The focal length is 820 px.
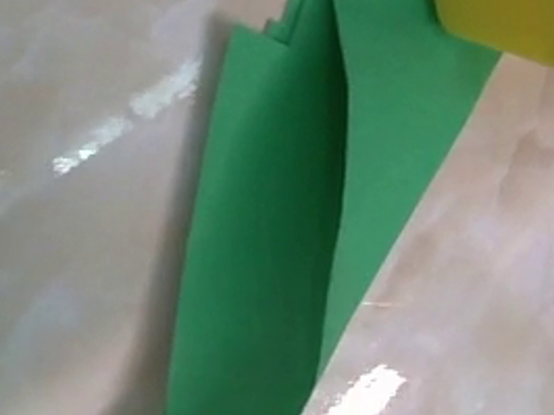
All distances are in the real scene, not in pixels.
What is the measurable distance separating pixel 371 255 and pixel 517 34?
0.049 metres

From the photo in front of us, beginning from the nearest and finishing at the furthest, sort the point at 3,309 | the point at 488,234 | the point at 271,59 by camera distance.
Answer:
the point at 3,309
the point at 271,59
the point at 488,234

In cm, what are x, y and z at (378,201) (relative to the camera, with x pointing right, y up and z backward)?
(2.0, 0.1, -16.0)

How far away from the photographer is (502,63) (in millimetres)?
179

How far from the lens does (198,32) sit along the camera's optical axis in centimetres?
14.2

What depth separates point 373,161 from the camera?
160mm

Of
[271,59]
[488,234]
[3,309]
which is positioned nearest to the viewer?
[3,309]

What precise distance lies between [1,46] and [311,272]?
2.59 inches

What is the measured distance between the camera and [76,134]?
0.430 ft

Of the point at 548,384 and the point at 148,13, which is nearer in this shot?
the point at 148,13

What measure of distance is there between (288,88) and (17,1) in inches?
1.92

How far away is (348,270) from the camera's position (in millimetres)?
156

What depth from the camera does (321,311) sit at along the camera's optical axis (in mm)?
153

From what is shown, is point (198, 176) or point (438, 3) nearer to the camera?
point (198, 176)

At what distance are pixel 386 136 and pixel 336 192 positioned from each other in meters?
0.016

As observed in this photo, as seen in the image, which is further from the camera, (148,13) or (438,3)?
(438,3)

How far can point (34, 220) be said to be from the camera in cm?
12.8

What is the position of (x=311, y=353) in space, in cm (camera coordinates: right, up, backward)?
(0.6, -2.7, -15.1)

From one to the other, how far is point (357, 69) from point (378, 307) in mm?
46

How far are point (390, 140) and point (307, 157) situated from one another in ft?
0.065

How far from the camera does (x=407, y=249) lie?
0.164 meters

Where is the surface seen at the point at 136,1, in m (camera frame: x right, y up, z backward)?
(-0.023, 0.034, -0.137)

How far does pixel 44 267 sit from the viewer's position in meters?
0.128
